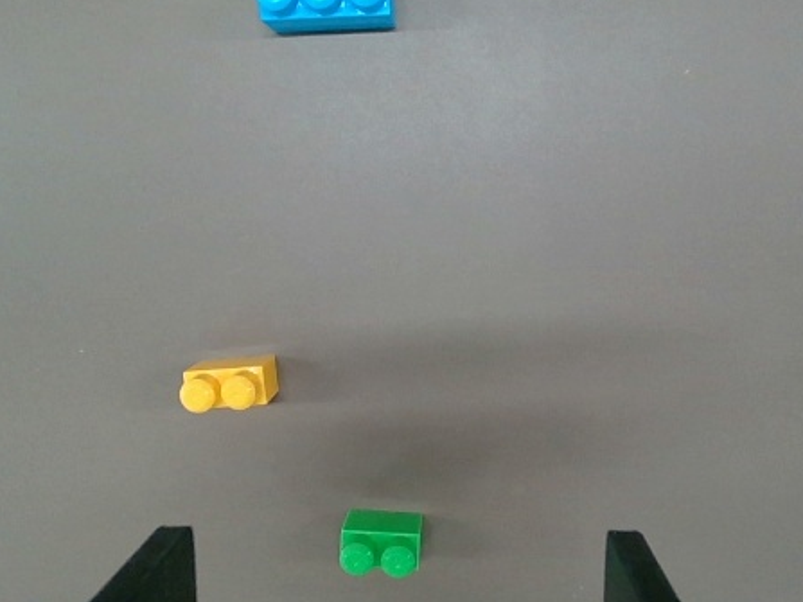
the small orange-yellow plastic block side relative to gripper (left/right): Left.
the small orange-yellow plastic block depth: 0.515 m.
